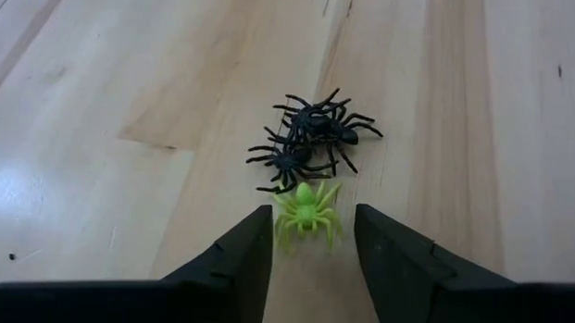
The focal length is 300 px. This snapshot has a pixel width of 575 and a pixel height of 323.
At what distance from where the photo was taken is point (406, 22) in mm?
141

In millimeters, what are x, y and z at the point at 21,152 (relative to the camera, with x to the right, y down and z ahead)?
(-129, -4, 144)

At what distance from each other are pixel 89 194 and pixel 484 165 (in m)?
0.161

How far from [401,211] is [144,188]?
4.06 inches

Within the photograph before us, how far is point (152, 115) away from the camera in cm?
14.1

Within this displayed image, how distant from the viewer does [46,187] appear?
13.3 cm

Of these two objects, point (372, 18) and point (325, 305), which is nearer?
point (325, 305)

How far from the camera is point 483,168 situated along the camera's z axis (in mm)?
109

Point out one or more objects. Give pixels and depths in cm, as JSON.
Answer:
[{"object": "lime green spider", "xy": [306, 203], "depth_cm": 11.1}]

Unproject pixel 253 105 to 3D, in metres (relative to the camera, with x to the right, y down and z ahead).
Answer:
(-0.015, -0.025, 0.135)

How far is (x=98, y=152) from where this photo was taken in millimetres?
137

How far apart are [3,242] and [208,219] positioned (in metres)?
0.091

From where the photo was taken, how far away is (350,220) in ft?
0.357

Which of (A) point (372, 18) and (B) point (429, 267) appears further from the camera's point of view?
(A) point (372, 18)

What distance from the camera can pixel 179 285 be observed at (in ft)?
0.115

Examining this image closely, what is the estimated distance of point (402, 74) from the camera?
0.428ft

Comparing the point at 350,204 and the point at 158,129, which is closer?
the point at 350,204

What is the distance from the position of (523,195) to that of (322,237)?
0.072 meters
